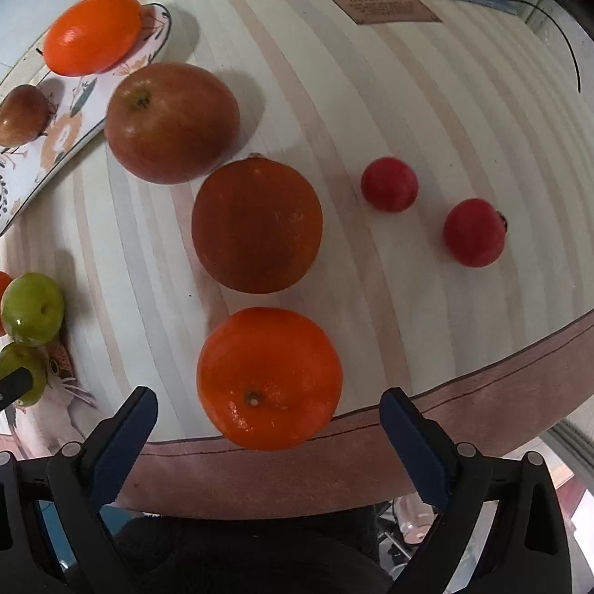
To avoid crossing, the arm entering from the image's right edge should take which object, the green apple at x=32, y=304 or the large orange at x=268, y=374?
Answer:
the large orange
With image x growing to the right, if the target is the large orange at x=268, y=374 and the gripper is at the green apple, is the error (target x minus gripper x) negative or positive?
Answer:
positive
